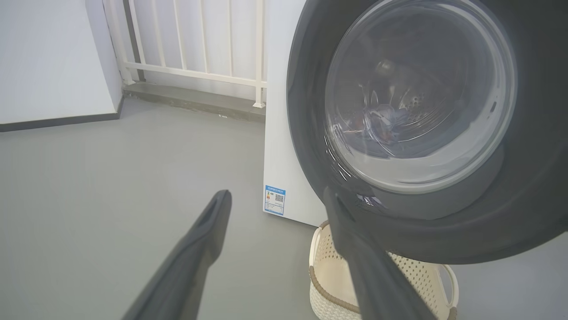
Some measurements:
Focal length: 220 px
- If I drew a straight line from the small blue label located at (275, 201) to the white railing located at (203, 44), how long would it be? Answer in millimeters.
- That's roughly 1260 millimeters.
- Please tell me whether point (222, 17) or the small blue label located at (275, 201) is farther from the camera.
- It's point (222, 17).
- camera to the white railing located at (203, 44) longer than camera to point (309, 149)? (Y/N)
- Y
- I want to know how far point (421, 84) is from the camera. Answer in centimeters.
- It's 46.1 centimeters away.
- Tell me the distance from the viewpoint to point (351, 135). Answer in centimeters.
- That's 55.1 centimeters.
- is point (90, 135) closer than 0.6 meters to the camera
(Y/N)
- N
